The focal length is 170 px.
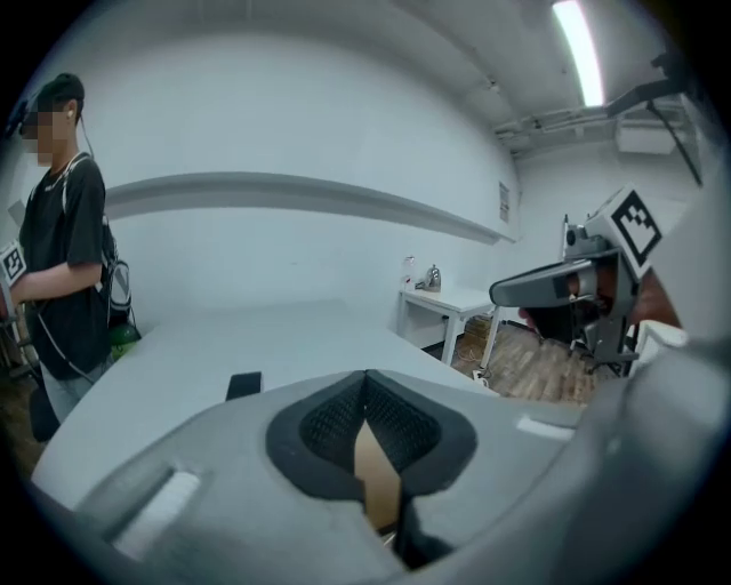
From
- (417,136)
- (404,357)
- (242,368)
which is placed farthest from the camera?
(417,136)

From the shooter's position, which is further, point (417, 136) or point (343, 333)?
point (417, 136)

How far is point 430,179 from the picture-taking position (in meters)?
1.22

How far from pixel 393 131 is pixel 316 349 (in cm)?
147.1

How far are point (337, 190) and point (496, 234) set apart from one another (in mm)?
2220

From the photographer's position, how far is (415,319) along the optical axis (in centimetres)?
159.3

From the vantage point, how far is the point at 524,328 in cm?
231.3

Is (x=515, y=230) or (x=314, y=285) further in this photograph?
(x=515, y=230)

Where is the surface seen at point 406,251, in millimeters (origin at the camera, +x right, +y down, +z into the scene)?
(340, -313, 1406)

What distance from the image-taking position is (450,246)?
166.0 centimetres

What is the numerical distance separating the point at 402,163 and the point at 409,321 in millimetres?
1317

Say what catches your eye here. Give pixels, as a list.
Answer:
- brown backing (375,480)

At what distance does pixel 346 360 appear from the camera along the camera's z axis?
0.47m

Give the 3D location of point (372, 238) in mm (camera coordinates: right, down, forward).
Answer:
(55, -379, 1247)

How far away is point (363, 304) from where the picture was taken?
4.312 ft

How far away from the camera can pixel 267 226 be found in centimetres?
91.8

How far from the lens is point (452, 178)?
1.34m

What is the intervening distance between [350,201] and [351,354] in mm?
1017
